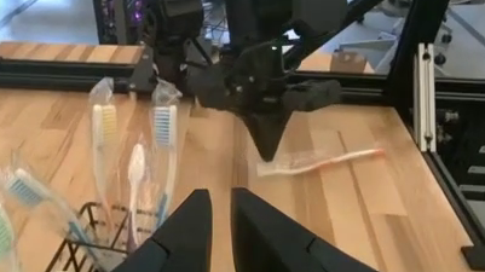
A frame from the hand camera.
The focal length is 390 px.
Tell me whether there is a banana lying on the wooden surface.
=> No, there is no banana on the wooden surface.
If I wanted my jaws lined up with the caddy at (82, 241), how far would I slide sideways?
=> Left by 0.088 metres.
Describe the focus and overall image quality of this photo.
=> Slightly blurry and low resolution
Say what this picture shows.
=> A black robot arm reaches over a wooden table toward a wrapped toothbrush, with more wrapped toothbrushes standing in a wire holder on the left.
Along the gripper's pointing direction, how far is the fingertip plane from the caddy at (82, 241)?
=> 0.148 metres.
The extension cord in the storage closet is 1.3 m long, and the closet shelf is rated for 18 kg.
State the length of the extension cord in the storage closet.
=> 1.3 m
